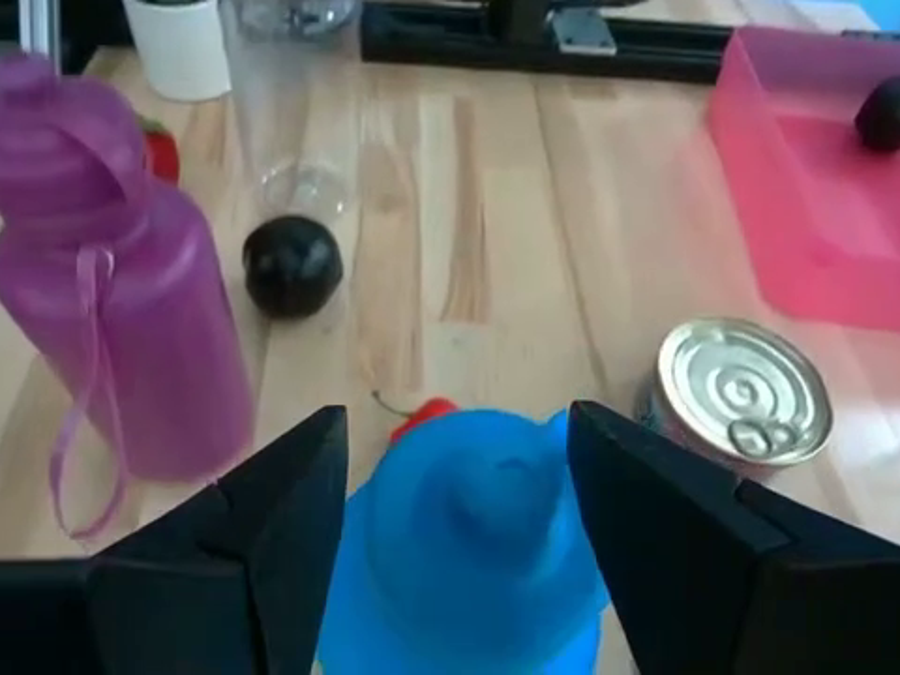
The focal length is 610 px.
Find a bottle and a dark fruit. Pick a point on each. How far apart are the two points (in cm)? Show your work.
Bottle: at (105, 265), depth ≈ 18.6 cm
Dark fruit: at (289, 254), depth ≈ 32.8 cm
Gap across the image ≈ 3.6 cm
Depth gap = 32.8 - 18.6 = 14.2 cm
Distance = √(gap across the image² + depth gap²) = √(3.6² + 14.2²) = 14.6 cm
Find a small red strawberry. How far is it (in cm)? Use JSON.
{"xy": [164, 139], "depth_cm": 37.4}
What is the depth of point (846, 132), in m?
0.515
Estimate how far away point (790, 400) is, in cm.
29.7
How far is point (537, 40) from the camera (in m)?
0.526
